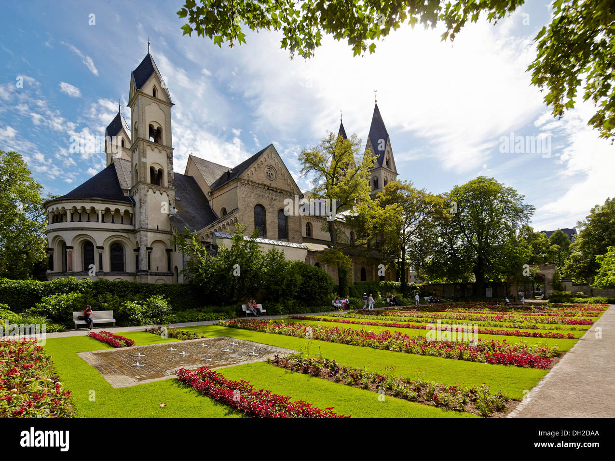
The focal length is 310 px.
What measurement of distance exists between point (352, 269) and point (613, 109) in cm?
3829

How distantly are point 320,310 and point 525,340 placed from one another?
1604 centimetres

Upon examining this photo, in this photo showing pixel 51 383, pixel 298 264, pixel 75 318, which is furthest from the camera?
pixel 298 264

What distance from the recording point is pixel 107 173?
31343 millimetres

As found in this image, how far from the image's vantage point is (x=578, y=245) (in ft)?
141

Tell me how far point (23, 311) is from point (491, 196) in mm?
45990

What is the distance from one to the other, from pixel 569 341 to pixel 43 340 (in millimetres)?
19396

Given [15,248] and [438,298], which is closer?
[15,248]

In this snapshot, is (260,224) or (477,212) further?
(477,212)

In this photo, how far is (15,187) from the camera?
29684 millimetres

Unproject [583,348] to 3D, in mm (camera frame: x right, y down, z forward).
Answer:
(8379, 3592, 9280)

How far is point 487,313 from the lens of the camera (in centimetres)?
2195

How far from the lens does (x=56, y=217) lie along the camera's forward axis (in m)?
27.5

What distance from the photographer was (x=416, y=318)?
19.5m

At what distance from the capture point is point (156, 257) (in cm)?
2845

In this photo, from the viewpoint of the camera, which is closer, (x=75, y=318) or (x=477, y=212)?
(x=75, y=318)

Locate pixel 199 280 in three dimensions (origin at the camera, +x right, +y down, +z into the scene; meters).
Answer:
(-7.26, 3.41, 20.89)

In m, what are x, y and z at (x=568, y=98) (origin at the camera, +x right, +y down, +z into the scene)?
(3.86, -1.96, 4.52)

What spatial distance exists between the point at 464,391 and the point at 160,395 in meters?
5.51

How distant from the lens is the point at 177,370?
7.63 metres

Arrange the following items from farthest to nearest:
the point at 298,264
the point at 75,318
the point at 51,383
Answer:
1. the point at 298,264
2. the point at 75,318
3. the point at 51,383

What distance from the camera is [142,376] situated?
7.07 metres

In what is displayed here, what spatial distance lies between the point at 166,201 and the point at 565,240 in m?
76.0
